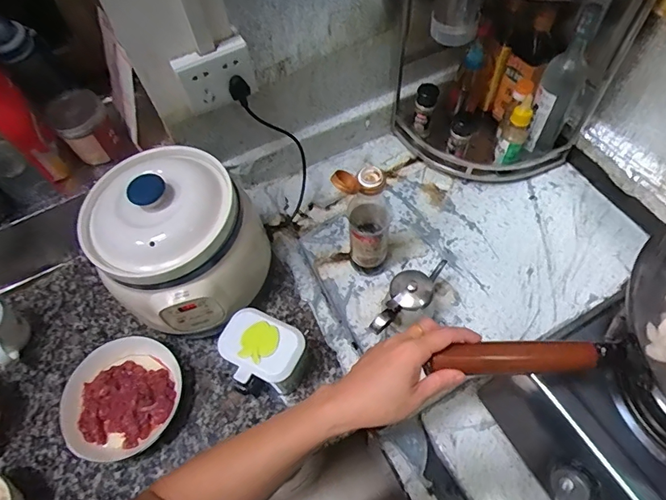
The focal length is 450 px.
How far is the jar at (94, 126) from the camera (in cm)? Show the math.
Opposite edges: (58, 96), (120, 160)
Actual size ≈ 14.4 cm
Size in pixels = sqrt((120 - 58)^2 + (160 - 96)^2) = 89 px
Depth = focal length * actual size / size in pixels = 450 * 14.4 / 89 = 72.8 cm
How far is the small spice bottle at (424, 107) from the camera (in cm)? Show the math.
Opposite edges: (431, 83), (418, 135)
Actual size ≈ 10.3 cm
Size in pixels = sqrt((431 - 418)^2 + (135 - 83)^2) = 54 px
Depth = focal length * actual size / size in pixels = 450 * 10.3 / 54 = 85.8 cm
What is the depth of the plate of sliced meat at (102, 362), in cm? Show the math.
Opposite edges: (123, 337), (122, 460)
Actual size ≈ 18.1 cm
Size in pixels = sqrt((123 - 122)^2 + (460 - 337)^2) = 123 px
Depth = focal length * actual size / size in pixels = 450 * 18.1 / 123 = 66.2 cm
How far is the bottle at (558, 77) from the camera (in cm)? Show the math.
Opposite edges: (600, 6), (527, 151)
Actual size ≈ 26.4 cm
Size in pixels = sqrt((600 - 527)^2 + (151 - 6)^2) = 162 px
Depth = focal length * actual size / size in pixels = 450 * 26.4 / 162 = 73.3 cm
